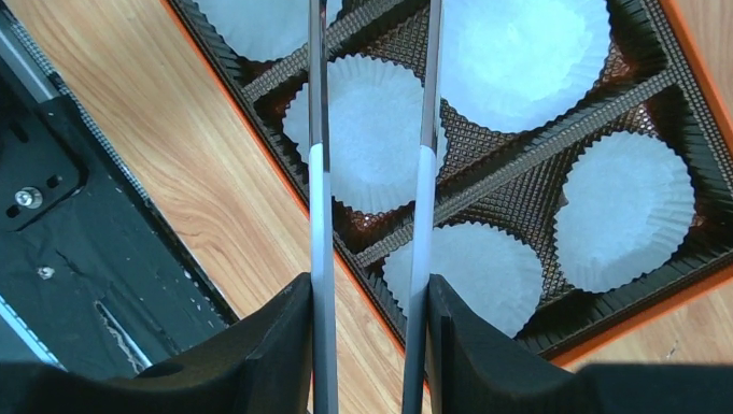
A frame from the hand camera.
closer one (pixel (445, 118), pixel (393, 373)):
pixel (445, 118)
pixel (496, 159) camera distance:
255 mm
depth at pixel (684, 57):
214 mm
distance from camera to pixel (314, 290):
129 mm
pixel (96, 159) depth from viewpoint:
301 mm
